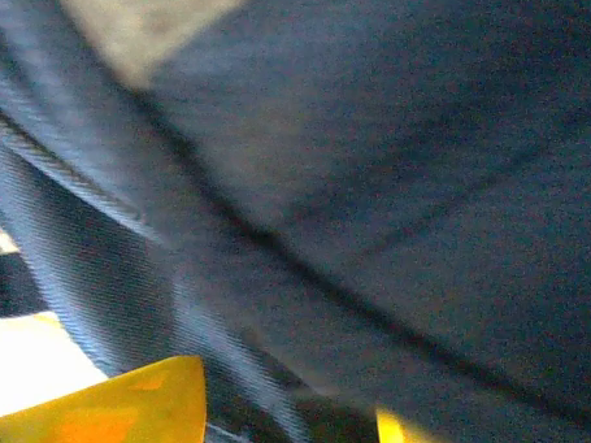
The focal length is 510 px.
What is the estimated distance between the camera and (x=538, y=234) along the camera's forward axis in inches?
3.35

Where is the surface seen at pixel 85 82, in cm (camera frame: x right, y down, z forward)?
(-4.0, -2.6, 9.3)

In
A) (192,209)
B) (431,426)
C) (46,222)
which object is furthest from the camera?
(46,222)

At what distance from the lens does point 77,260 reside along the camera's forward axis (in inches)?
4.83

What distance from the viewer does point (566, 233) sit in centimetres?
8.5

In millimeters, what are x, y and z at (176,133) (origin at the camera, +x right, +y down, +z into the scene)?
(-22, -16, 93)

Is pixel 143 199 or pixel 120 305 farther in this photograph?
pixel 120 305

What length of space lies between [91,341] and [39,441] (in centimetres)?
6.0

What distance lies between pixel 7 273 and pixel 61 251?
68 millimetres

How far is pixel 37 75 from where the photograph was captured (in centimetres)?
9.5

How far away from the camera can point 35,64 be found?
9.5cm

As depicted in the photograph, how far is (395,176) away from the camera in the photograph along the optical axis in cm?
8.8

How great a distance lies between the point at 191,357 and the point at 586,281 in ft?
0.220

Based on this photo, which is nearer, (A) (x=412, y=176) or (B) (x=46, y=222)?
(A) (x=412, y=176)

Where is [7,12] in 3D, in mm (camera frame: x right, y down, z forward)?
(-57, -41, 95)

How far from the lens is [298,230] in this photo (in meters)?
0.089

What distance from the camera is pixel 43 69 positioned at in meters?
0.094

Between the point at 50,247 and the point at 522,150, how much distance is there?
10.6 cm

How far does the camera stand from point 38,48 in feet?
0.309

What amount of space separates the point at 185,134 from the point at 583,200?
0.070 metres

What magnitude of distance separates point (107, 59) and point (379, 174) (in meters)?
0.056

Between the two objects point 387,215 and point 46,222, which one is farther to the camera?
point 46,222

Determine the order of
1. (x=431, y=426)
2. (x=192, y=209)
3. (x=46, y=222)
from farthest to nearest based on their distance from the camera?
(x=46, y=222)
(x=192, y=209)
(x=431, y=426)
